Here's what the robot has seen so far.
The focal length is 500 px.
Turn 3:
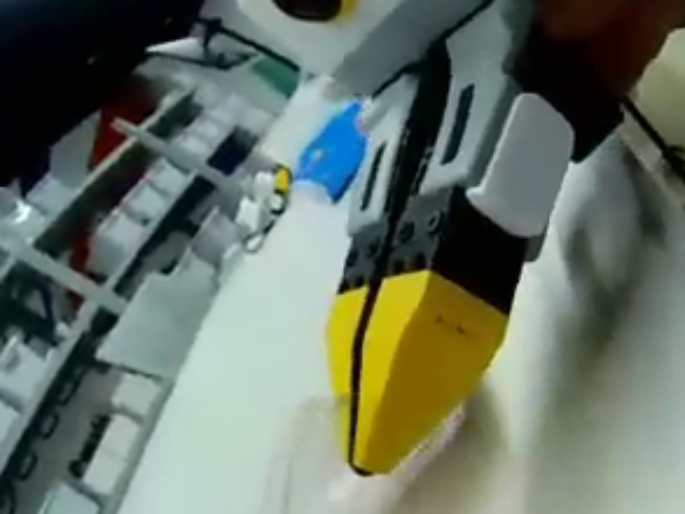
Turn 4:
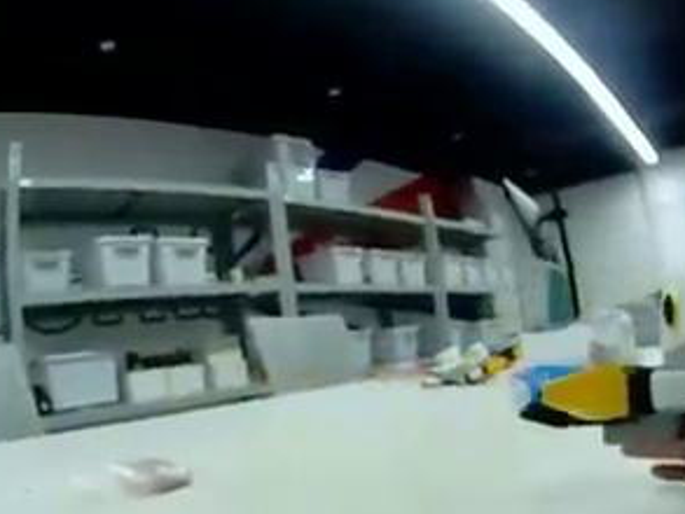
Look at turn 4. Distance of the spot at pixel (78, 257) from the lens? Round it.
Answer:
Around 92 in.
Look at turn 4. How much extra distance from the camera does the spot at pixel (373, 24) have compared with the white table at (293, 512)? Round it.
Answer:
Depth difference is 106 in.
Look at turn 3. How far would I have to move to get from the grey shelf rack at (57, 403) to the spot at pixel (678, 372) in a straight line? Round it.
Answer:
116 in
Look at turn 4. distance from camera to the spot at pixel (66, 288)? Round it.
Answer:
The spot at pixel (66, 288) sits about 85 in away.
